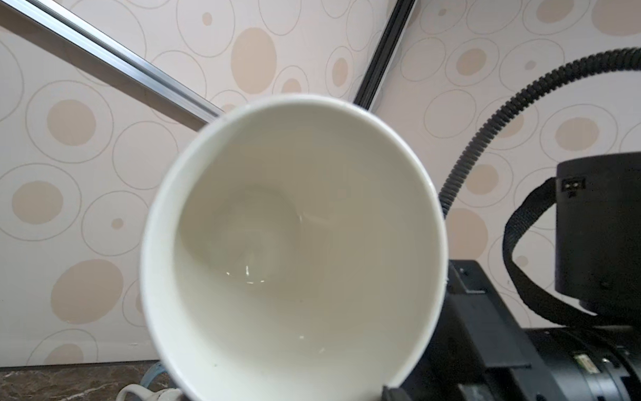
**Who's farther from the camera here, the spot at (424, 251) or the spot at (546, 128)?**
the spot at (546, 128)

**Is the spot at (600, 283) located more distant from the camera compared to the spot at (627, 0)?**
no

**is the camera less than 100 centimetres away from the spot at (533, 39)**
yes

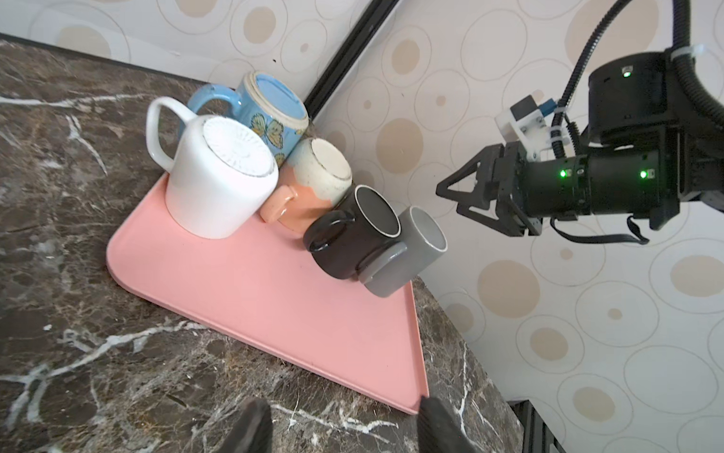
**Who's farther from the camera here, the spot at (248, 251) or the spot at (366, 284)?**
the spot at (366, 284)

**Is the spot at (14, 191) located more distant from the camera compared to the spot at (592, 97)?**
no

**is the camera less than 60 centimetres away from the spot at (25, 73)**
yes

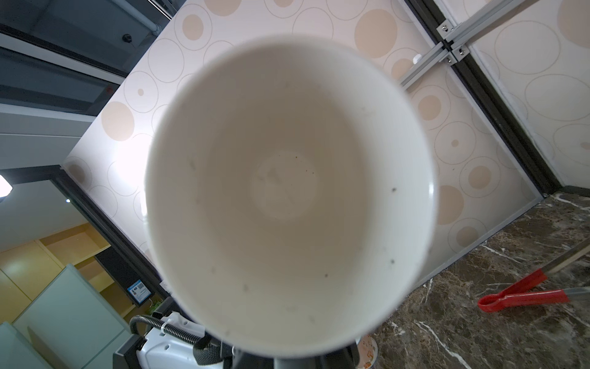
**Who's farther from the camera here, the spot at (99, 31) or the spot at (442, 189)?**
the spot at (99, 31)

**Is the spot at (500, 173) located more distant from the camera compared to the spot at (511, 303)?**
yes

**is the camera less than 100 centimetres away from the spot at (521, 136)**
yes

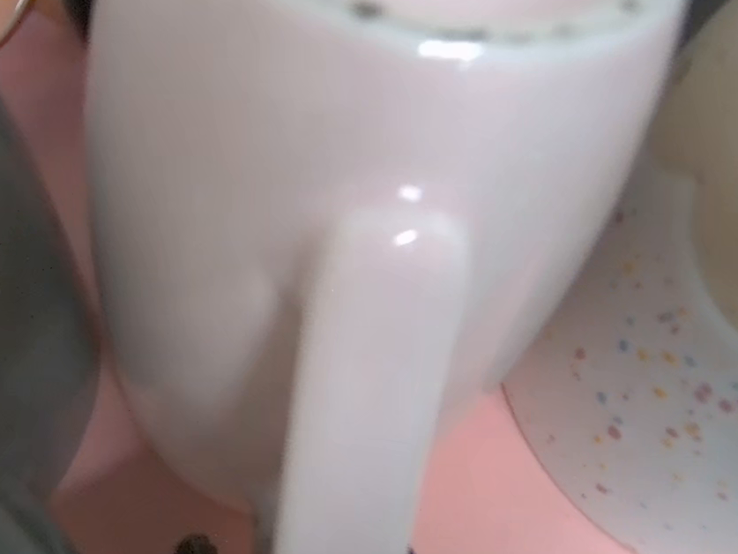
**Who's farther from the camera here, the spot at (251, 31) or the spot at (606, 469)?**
the spot at (606, 469)

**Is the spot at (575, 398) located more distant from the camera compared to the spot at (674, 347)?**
yes

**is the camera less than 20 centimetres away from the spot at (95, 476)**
yes

